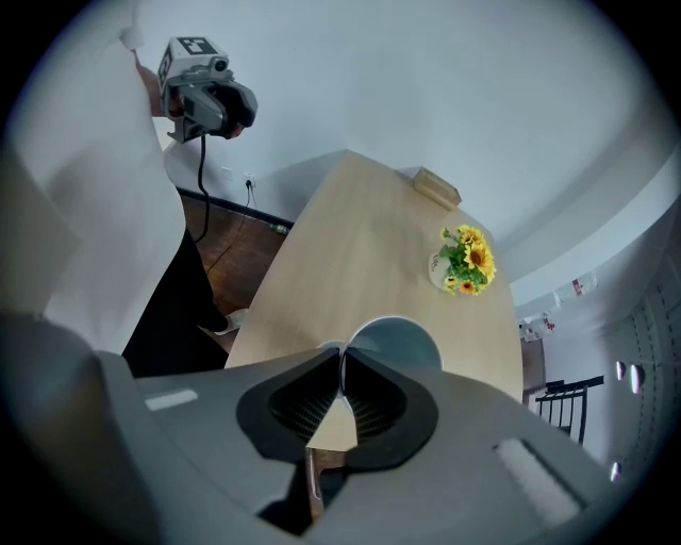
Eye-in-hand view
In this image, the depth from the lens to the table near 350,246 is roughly 15.5 inches.
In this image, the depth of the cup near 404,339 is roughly 4.6 inches.
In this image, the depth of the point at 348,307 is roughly 12.7 inches.
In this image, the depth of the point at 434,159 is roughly 23.6 inches.
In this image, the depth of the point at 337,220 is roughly 16.6 inches.
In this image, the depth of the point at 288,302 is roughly 11.4 inches.
